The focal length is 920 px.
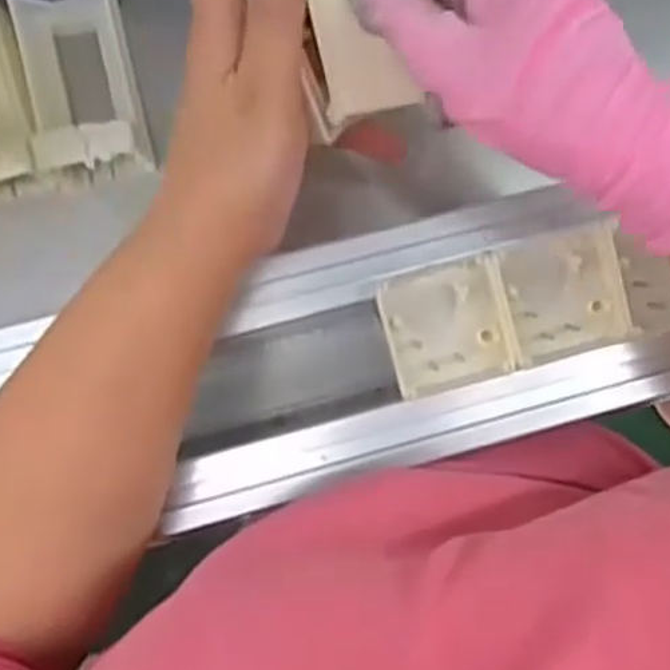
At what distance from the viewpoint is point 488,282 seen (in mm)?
383

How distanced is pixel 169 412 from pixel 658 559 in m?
0.178

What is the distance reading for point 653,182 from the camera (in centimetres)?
29.5

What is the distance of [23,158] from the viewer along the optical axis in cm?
47.1

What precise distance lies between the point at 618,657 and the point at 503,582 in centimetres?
4.0

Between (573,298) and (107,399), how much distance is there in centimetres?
19.9

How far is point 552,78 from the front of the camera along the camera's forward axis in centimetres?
28.2

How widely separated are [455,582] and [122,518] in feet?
0.431

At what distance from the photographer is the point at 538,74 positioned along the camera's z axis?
0.926 ft

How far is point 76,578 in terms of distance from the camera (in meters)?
0.326

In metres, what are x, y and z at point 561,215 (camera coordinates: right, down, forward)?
(0.101, -0.053, 0.399)

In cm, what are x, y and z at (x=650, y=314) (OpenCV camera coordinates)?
(13.8, -0.9, 38.7)

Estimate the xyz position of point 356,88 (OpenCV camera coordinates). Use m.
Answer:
(0.009, -0.091, 0.342)

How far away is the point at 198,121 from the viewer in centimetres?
32.0

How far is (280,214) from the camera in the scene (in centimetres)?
33.2

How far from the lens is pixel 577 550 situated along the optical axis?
268mm

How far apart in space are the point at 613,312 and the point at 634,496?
0.362 ft
